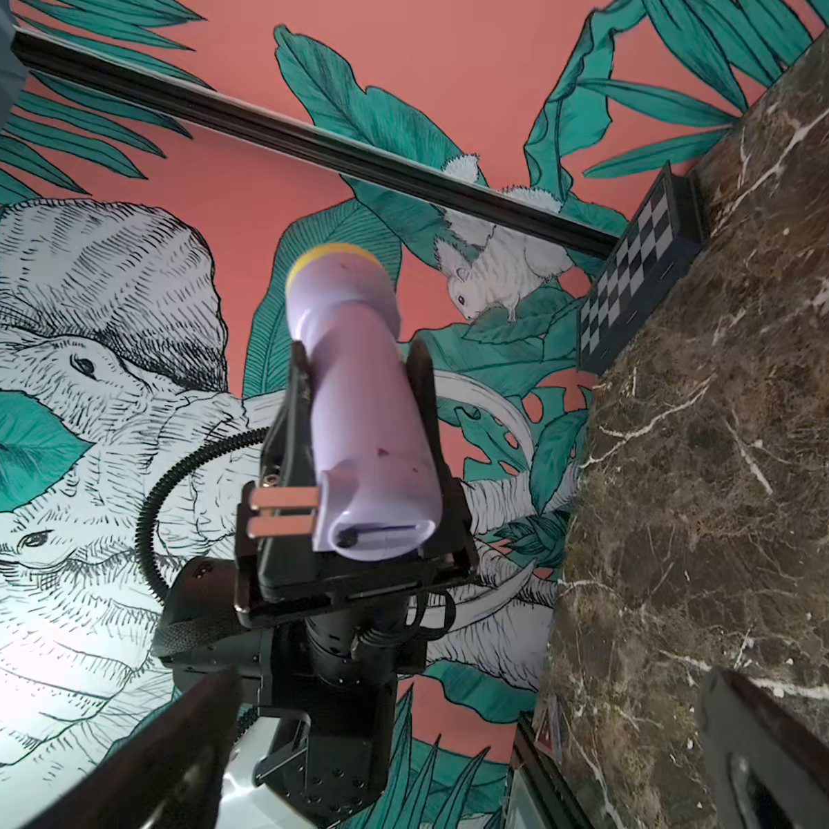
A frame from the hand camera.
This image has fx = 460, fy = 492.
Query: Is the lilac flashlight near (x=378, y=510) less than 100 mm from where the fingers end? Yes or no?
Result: yes
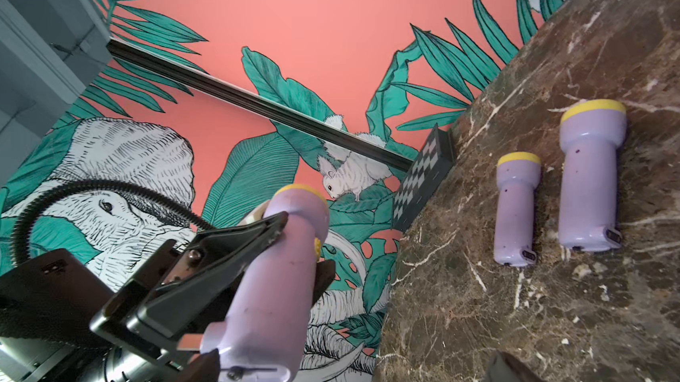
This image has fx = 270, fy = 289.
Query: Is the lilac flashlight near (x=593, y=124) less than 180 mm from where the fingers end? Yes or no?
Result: no
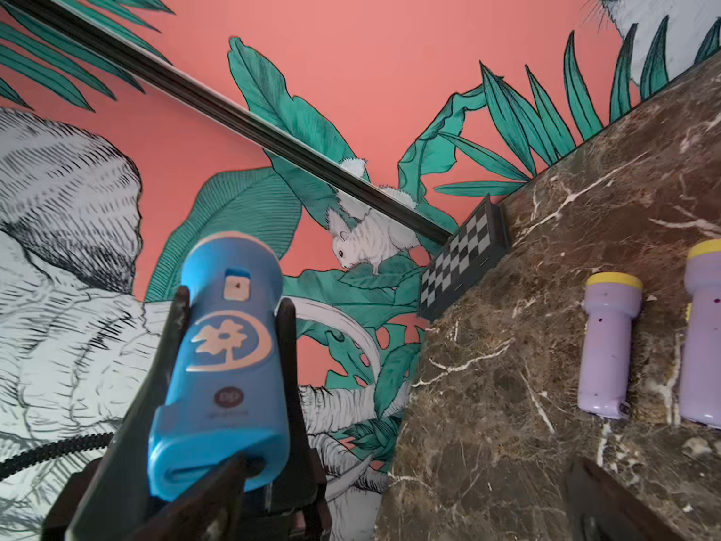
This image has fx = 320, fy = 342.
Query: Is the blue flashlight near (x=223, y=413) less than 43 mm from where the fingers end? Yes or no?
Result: no
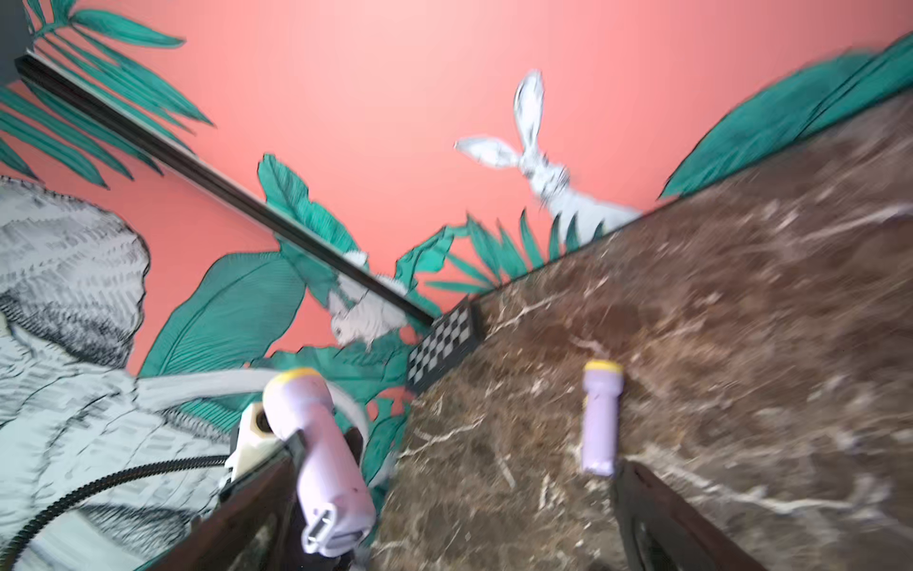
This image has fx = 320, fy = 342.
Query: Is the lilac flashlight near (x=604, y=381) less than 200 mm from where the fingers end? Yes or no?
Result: no
